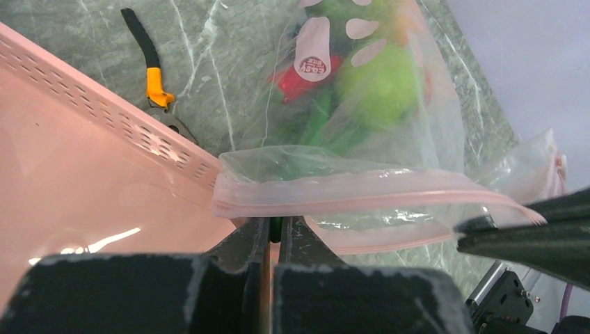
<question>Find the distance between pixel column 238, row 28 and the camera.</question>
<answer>~31.3 cm</answer>
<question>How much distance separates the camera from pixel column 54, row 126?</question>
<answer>~23.3 cm</answer>
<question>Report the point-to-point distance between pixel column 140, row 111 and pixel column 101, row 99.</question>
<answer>~2.5 cm</answer>
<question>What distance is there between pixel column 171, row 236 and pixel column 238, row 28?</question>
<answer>~21.8 cm</answer>
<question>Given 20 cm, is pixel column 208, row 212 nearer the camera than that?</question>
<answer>No</answer>
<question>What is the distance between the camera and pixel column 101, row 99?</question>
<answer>~18.5 cm</answer>
